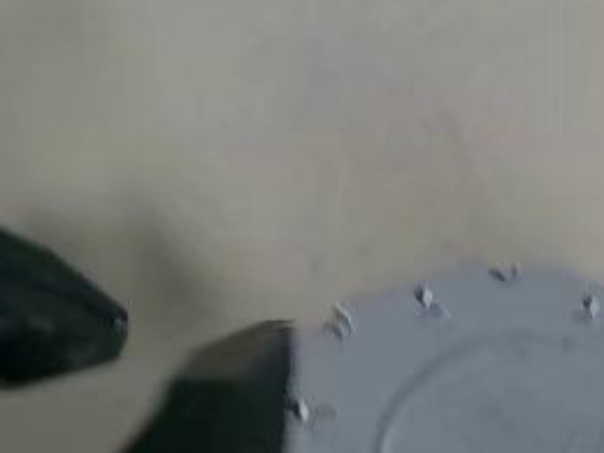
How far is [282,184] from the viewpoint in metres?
0.237

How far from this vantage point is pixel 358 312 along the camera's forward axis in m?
0.163

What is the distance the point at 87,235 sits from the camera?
0.223 metres

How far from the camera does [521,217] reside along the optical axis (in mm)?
230

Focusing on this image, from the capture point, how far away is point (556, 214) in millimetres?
231

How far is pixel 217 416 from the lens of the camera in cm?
7.5

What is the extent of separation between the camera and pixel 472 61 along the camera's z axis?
0.902ft

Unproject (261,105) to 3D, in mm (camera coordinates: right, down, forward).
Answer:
(-11, -34, 259)

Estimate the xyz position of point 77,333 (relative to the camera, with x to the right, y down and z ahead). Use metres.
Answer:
(-0.034, 0.016, 0.142)

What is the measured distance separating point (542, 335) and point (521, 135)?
10.6cm

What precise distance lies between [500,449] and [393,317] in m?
0.031

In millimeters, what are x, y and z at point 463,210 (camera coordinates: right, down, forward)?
(41, -4, 232)

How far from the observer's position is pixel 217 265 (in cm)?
21.7

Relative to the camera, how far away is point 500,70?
0.272m
